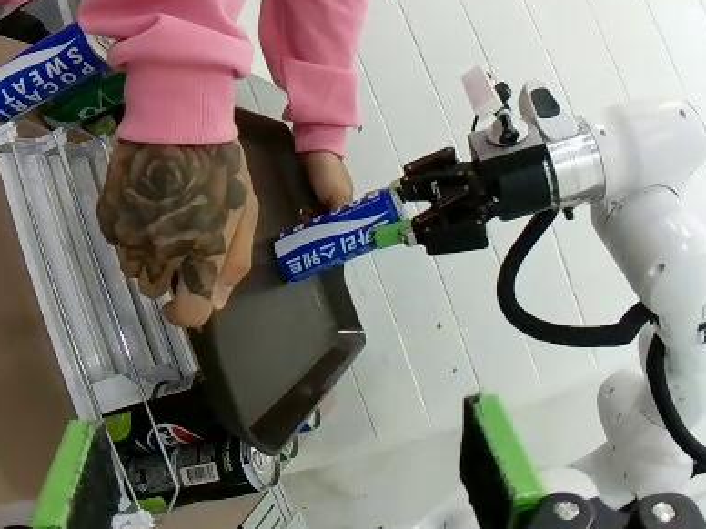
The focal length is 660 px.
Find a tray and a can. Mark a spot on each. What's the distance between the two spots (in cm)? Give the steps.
Tray: pixel (273, 348), depth ~ 63.3 cm
Can: pixel (337, 240), depth ~ 63.6 cm
Offset across the image ~ 12.1 cm
Depth offset = 63.6 - 63.3 = 0.3 cm
Total distance = sqrt(offset across the image**2 + depth offset**2) = sqrt(12.1**2 + 0.3**2) = 12.1 cm
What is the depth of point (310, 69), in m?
0.760
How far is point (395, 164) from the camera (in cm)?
211.2
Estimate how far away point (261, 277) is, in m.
0.645
